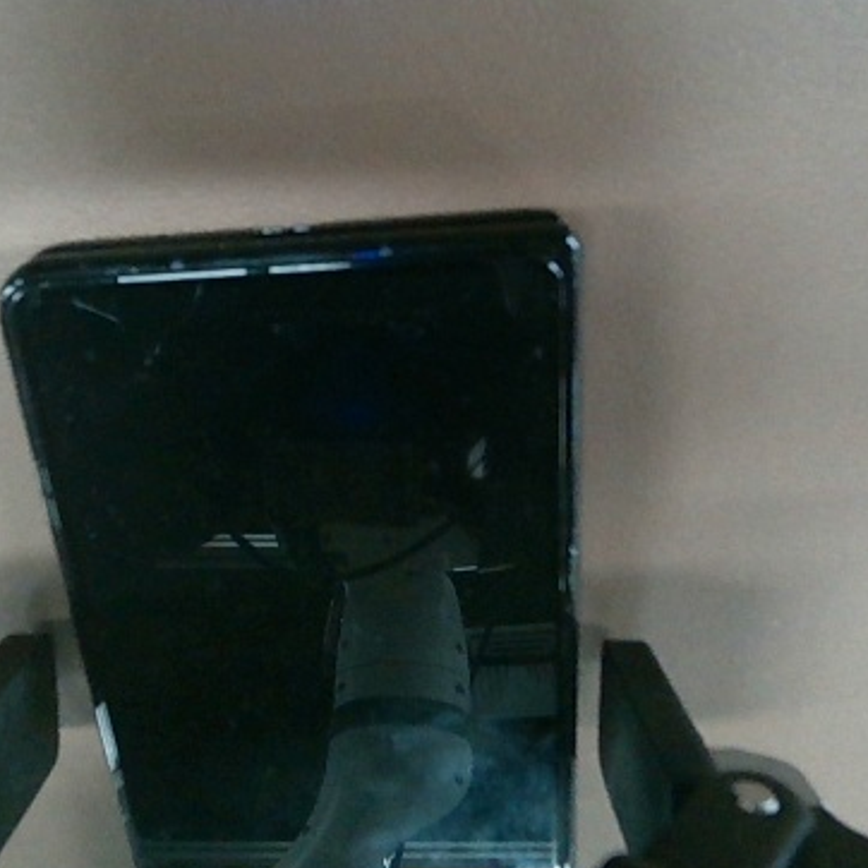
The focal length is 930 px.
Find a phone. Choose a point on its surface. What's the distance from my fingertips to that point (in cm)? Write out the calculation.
Where the fingertips would meet: pixel (338, 662), depth ≈ 16.4 cm
Phone: pixel (305, 430), depth ≈ 12.1 cm
Ahead = object depth - fingertip depth = 12.1 - 16.4 = -4.3 cm
Right of the fingertips ≈ -0.1 cm
Down from the fingertips ≈ -4.6 cm
Distance = √(ahead² + right² + down²) = √((-4.3)² + (-0.1)² + (-4.6)²) = 6.3 cm
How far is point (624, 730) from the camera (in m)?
0.13
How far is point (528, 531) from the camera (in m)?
0.13
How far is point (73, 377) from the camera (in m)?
0.12
